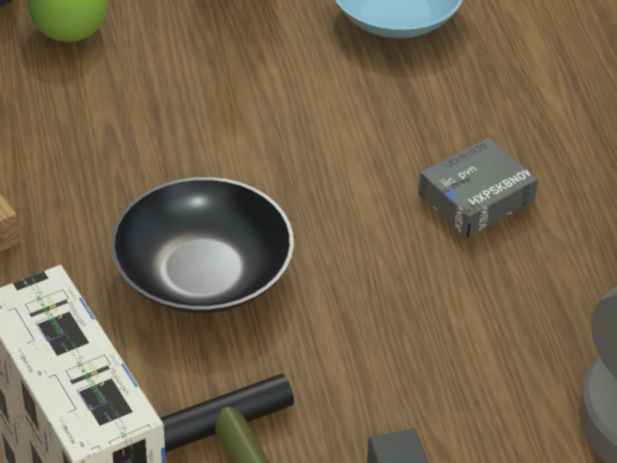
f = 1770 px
distance camera to the box at (477, 187): 5.0 ft
Euclidean the hammer at (229, 419)–the box at (477, 187): 1.1 ft
point-to-point distance the bowl at (201, 244)–the spot at pixel (229, 455): 0.8 ft
the spot at pixel (41, 29) range from camera: 5.5 ft
the bowl at (201, 244) z distance from camera: 4.9 ft
3D dist the spot at pixel (28, 299) to the spot at pixel (238, 187): 1.2 ft
the hammer at (229, 419) camera depth: 4.4 ft
